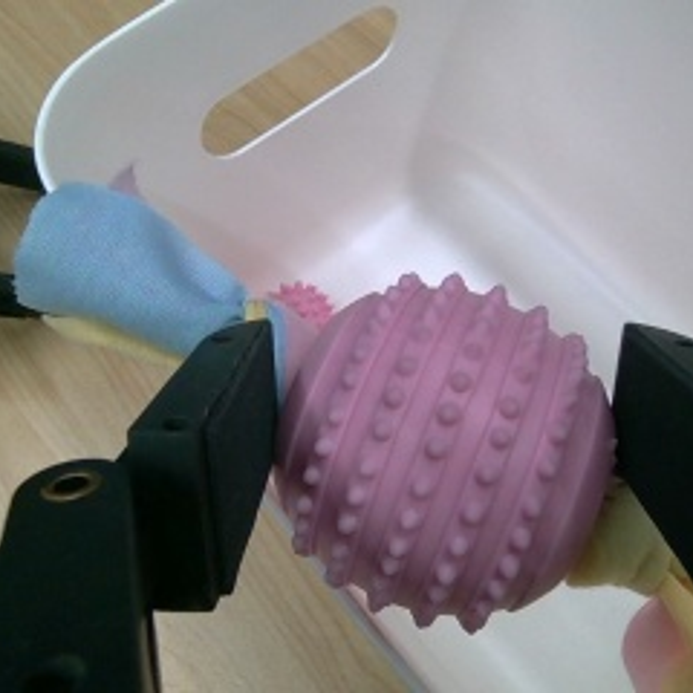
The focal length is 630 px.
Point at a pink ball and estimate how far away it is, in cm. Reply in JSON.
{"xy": [443, 454], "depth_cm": 8.8}
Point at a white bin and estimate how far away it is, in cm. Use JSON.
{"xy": [685, 166], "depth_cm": 22.4}
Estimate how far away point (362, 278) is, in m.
0.295
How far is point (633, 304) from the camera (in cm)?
28.0
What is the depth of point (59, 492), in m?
0.067
